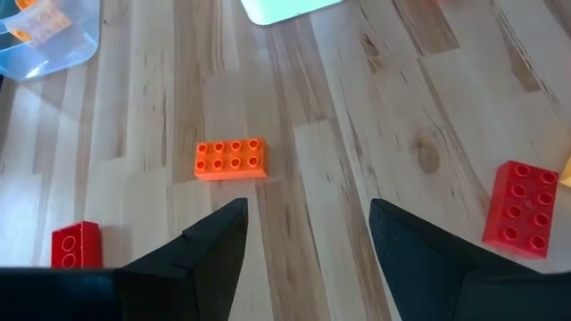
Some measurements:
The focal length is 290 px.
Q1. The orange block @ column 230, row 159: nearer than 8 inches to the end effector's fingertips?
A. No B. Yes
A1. B. Yes

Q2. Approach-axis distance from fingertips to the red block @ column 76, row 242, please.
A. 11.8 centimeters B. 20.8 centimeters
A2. A. 11.8 centimeters

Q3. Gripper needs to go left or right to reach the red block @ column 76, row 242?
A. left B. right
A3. A. left

